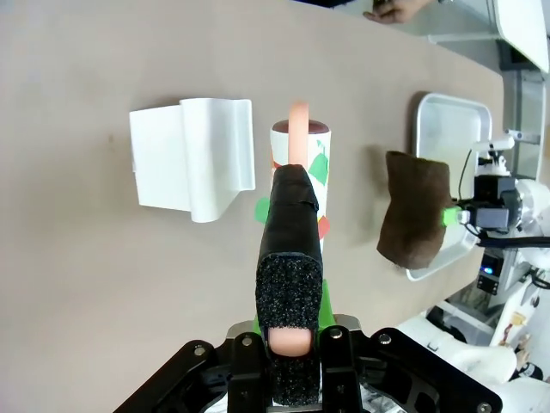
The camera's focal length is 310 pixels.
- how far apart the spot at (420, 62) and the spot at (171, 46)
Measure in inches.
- It's about 16.5 inches.
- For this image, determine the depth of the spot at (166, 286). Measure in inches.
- The camera is 14.4 inches from the spot at (166, 286).
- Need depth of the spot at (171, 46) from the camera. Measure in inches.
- Close to 11.2 inches.
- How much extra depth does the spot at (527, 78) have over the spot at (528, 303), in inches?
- My estimate is 19.7 inches.
